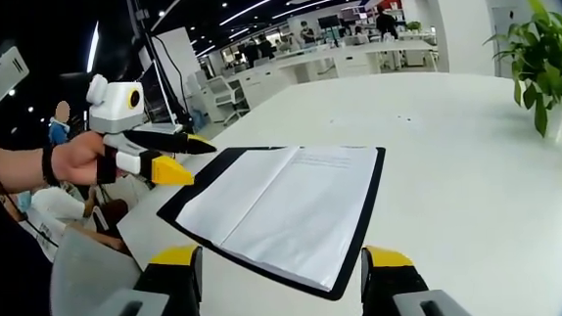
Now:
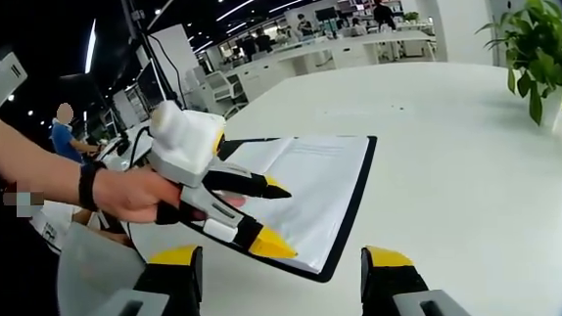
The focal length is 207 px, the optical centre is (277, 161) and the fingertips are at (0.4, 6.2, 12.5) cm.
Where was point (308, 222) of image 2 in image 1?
[317, 238]
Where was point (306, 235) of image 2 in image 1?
[316, 252]
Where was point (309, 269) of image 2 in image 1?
[320, 287]
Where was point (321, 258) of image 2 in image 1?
[332, 276]
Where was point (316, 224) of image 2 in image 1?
[326, 240]
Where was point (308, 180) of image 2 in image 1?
[316, 193]
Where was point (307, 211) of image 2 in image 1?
[316, 227]
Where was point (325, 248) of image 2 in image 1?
[336, 265]
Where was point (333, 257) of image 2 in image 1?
[344, 275]
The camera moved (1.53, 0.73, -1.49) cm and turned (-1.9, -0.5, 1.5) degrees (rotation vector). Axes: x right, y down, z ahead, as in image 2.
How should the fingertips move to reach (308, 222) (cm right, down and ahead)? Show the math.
Same point in image 1: (317, 238)
Lens distortion: too large to triangulate
Estimated depth ≈ 28.2 cm
Right of the camera ≈ 4.4 cm
Down from the camera ≈ 8.6 cm
Offset = (right, down, depth) - fingertips = (4.4, 8.6, 28.2) - (0.4, 6.2, 12.5) = (4.0, 2.4, 15.7) cm
If I closed now, would that point be between the fingertips? no
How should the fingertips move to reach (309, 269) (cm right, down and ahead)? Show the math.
Same point in image 1: (320, 287)
Lens distortion: too large to triangulate
Estimated depth ≈ 22.4 cm
Right of the camera ≈ 3.9 cm
Down from the camera ≈ 13.1 cm
Offset = (right, down, depth) - fingertips = (3.9, 13.1, 22.4) - (0.4, 6.2, 12.5) = (3.5, 6.9, 9.9) cm
If I closed now, would that point be between the fingertips? no
